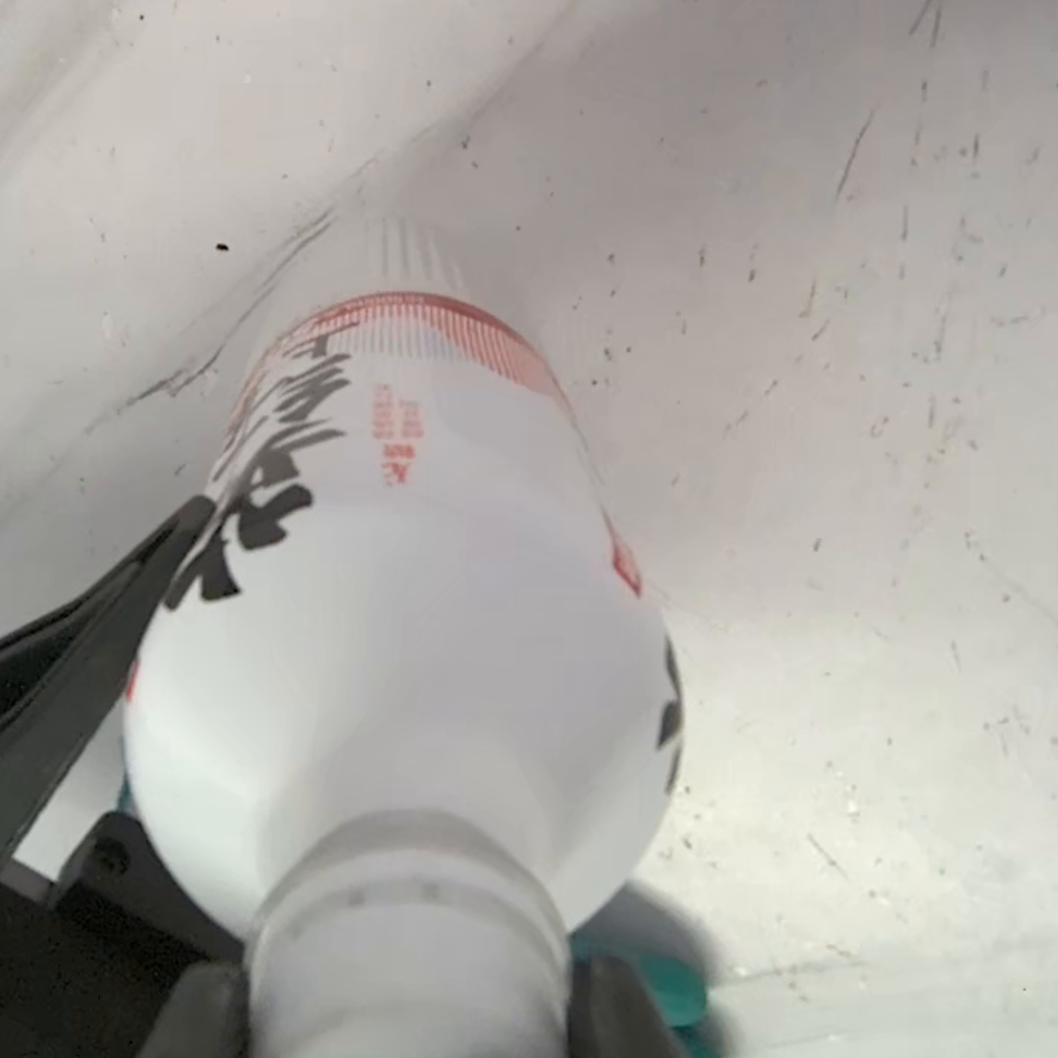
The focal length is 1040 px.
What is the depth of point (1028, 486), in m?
0.24
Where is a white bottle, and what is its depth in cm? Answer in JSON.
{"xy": [402, 692], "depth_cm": 11.4}
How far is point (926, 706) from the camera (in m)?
0.25
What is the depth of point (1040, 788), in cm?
24.1
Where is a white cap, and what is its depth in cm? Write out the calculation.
Position in the image: (411, 941)
Opposite edges: (252, 1049), (565, 1049)
Apparent size = 565 - 252 = 313 px
Actual size ~ 2.6 cm
Distance from the camera = focal length * actual size / apparent size = 1040 * 2.6 / 313 = 8.6 cm
